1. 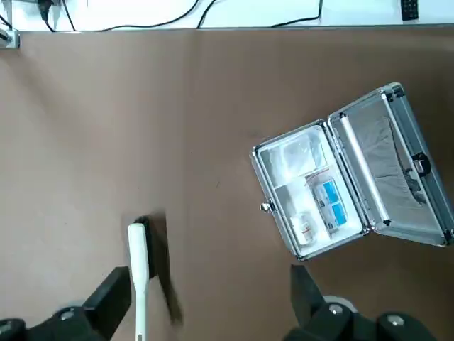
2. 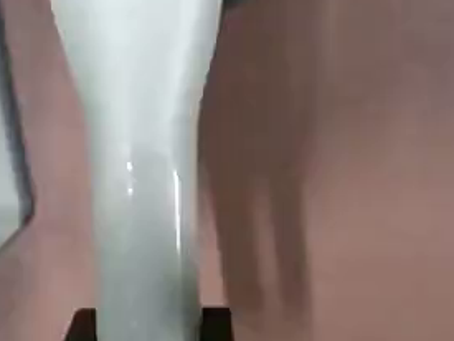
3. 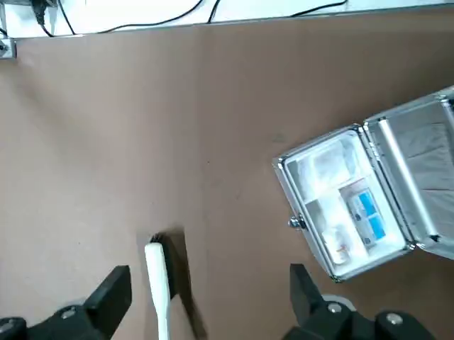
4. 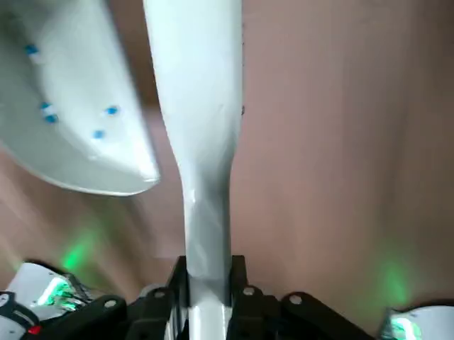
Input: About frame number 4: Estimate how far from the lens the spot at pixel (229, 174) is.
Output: 127 mm
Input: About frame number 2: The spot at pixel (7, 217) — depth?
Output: 197 mm
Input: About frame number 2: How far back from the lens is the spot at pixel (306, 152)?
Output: 198 mm
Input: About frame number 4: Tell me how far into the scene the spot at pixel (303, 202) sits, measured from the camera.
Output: 444 mm
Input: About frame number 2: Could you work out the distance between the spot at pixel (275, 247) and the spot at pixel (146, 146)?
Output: 101 mm
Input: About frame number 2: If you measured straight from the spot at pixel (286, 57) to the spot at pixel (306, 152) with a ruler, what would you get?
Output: 31 mm
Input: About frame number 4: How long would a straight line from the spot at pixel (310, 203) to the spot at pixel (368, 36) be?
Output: 251 mm
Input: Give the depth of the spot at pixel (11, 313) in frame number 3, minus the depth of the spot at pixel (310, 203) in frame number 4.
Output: 197 mm
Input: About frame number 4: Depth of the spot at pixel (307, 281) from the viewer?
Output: 578 mm
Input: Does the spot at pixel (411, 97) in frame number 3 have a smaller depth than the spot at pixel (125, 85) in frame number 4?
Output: nope
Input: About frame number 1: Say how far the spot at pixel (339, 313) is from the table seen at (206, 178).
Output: 583 mm
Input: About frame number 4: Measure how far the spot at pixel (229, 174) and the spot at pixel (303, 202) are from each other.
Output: 343 mm
